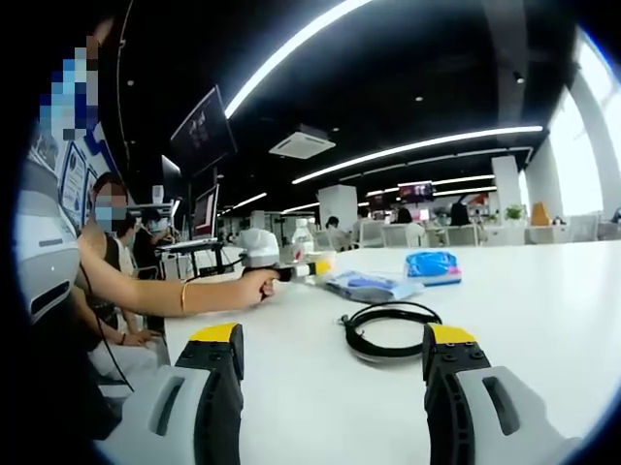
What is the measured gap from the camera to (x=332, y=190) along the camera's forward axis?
215.42 inches

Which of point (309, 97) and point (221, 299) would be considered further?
point (309, 97)

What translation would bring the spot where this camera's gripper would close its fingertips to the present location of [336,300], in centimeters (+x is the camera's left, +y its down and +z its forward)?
(-0.1, 7.5, 27.0)

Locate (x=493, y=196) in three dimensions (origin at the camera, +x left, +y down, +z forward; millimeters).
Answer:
(-4458, -1072, 4264)

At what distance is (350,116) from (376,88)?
84.6 cm

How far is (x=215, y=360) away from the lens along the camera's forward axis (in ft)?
0.222

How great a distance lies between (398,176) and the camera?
537.3cm

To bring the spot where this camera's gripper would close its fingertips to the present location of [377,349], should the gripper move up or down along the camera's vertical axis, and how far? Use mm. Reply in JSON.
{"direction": "down", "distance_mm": 64}

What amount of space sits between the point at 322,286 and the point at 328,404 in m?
0.387

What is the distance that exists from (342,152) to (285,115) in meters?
1.957

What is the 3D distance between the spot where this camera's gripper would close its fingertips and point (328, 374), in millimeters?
95

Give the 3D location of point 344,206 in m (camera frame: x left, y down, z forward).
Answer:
(-0.399, -0.753, 5.410)

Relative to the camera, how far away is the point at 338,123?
329.0 cm

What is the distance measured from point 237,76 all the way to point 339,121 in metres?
1.956

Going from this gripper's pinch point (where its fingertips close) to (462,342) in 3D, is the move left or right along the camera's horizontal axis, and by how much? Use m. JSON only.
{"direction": "right", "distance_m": 0.054}

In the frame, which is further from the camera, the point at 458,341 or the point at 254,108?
the point at 254,108

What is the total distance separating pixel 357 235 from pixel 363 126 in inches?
80.25

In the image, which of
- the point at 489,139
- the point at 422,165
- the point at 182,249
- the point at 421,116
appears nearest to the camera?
the point at 182,249

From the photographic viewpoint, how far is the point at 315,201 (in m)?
5.579

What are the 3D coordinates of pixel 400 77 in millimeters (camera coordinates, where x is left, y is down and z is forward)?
(-917, -2058, 1998)

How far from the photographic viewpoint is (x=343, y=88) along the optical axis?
7.579 ft

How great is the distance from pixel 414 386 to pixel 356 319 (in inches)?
5.65

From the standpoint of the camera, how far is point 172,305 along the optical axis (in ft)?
0.900

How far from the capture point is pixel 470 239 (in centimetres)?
224.9

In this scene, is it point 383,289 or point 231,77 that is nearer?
point 383,289

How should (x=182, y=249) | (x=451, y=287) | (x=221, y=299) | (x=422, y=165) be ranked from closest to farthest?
(x=221, y=299), (x=451, y=287), (x=182, y=249), (x=422, y=165)

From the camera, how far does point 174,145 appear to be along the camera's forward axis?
0.918 metres
